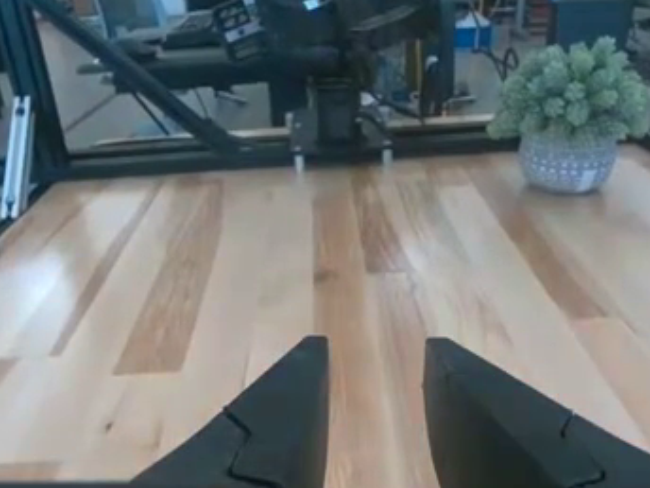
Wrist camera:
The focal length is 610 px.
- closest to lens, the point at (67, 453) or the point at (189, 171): point at (67, 453)
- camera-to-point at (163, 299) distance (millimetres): 486
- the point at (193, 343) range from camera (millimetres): 429
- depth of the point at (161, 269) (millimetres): 534
